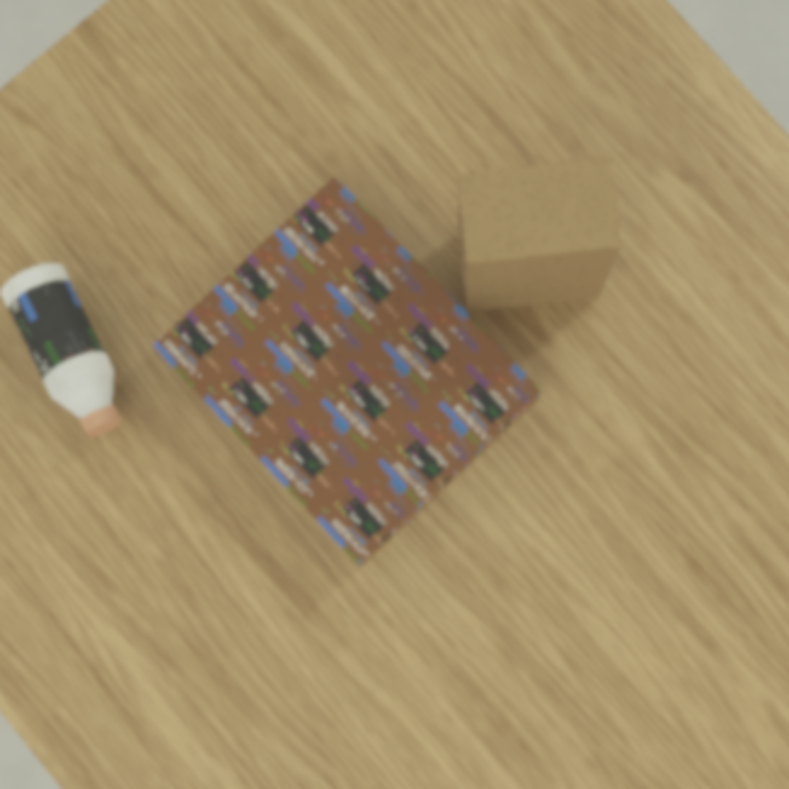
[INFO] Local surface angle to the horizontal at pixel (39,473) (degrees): 0
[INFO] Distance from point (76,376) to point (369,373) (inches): 9
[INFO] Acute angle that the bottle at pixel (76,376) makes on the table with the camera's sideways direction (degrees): 63
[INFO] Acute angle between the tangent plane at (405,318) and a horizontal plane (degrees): 0
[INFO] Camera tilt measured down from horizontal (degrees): 80
